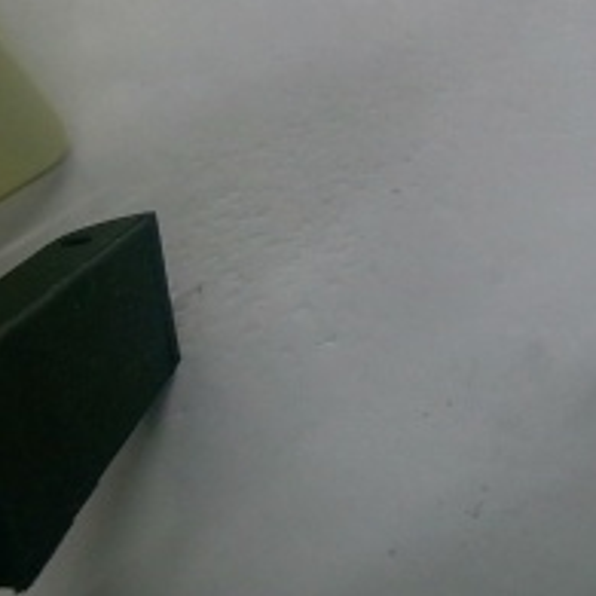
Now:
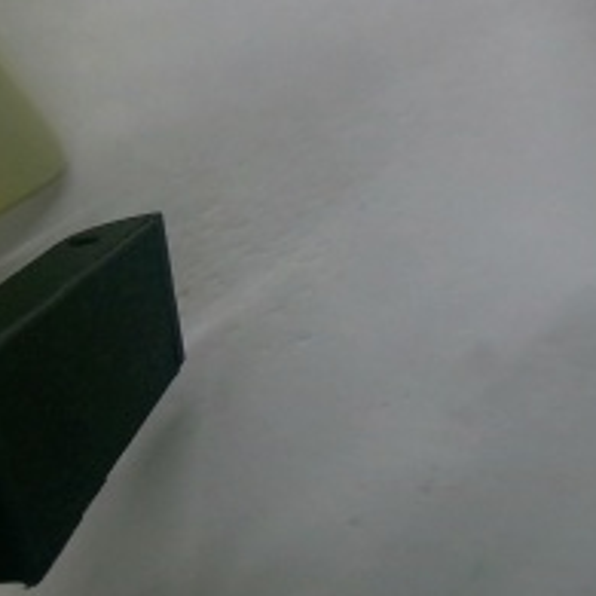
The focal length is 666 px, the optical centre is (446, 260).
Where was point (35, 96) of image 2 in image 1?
[39, 76]
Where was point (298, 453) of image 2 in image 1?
[325, 471]
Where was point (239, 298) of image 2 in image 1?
[259, 293]
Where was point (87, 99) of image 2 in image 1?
[94, 79]
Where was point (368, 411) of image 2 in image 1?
[405, 422]
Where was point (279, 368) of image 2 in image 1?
[304, 373]
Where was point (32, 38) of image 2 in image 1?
[37, 15]
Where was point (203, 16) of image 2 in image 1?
out of view
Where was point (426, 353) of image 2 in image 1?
[471, 355]
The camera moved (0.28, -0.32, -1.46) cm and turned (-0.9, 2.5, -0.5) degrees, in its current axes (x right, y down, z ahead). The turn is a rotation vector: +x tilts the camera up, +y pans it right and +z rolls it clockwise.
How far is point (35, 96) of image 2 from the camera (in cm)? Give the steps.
Same point in image 1: (39, 76)
Lens distortion: small
Without the rotation = (39, 76) rotated by (0.9, -2.5, 0.5) degrees = (-2, 55)
Shift in y = 55 - 96 = -41 px
Pixels from centre = 55 - 260 = -205 px
Depth = (focal length * move down - pixels from centre * move ahead) / shift = (666 * (-0.32) - (-205) * (-1.46)) / (-41) = (-213.12 - 299.3) / (-41) = -512.42 / (-41) = 12.5 cm
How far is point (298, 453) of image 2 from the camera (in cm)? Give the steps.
Same point in image 1: (325, 471)
Lens distortion: small
Without the rotation = (325, 471) rotated by (0.9, -2.5, 0.5) degrees = (294, 460)
Shift in y = 460 - 453 = 7 px, too small to triangulate
Depth ~ 10.6 cm
